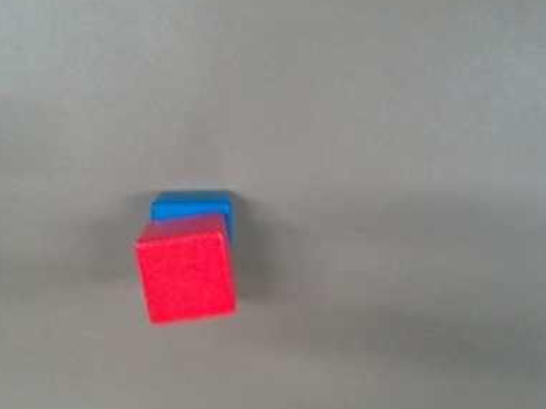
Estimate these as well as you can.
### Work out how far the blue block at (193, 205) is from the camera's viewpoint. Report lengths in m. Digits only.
0.342

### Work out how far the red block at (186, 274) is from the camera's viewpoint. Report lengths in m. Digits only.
0.301

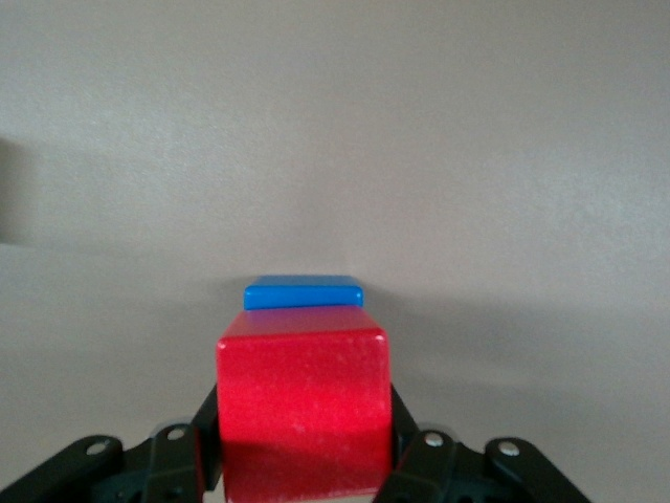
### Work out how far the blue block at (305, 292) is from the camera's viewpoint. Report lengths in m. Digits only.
0.168

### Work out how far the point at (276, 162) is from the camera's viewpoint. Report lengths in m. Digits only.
0.212

